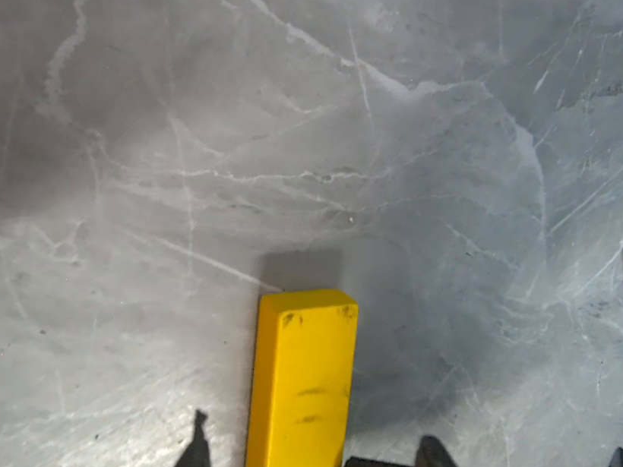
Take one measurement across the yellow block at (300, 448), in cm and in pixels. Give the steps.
Actual size: about 3.2 cm
Opposite edges: (247, 444), (342, 452)
Size in pixels = sqrt((342 - 247)^2 + (452 - 444)^2) = 95 px
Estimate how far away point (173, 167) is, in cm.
14.4
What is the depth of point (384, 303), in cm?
18.9
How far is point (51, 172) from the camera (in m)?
0.13
